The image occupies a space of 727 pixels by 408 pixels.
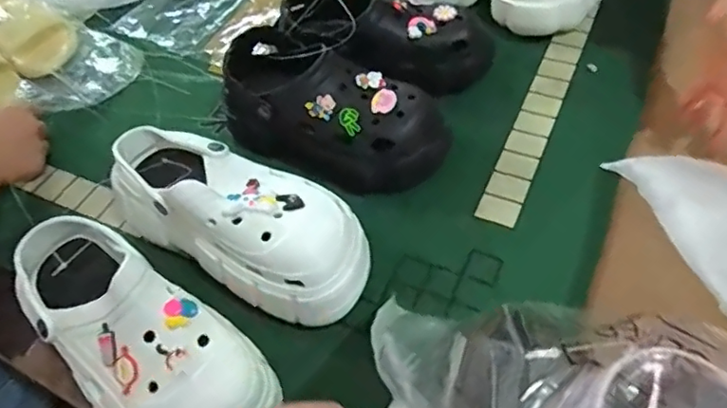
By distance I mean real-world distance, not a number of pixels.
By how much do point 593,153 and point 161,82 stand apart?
1.667 feet

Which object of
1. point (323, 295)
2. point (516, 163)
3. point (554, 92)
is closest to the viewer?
point (323, 295)

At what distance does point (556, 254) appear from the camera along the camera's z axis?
0.531 meters

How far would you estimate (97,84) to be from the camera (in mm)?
704

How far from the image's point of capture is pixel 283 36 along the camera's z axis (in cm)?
60.3

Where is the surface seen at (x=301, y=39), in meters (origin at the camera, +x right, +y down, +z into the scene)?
(-0.065, -0.171, 0.603)

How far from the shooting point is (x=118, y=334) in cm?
41.6

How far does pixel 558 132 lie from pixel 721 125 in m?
0.154

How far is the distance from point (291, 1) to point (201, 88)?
0.510ft

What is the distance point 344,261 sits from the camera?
18.07 inches

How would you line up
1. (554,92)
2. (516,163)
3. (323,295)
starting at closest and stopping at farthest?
(323,295)
(516,163)
(554,92)

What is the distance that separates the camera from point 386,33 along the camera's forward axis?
1.990 feet

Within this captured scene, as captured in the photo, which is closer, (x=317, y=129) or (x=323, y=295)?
(x=323, y=295)

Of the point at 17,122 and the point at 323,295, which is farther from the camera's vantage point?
the point at 17,122

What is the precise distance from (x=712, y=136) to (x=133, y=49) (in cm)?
67.5

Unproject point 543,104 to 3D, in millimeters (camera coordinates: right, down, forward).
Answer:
(198, -109, 637)

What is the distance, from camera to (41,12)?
72.7 cm

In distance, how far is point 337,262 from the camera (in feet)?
1.491

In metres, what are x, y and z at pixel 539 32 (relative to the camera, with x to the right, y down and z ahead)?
(0.207, -0.201, 0.680)

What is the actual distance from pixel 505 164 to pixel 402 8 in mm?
201

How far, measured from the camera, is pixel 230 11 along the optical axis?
0.779 meters

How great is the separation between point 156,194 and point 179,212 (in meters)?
0.029

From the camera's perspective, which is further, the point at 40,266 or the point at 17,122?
the point at 17,122
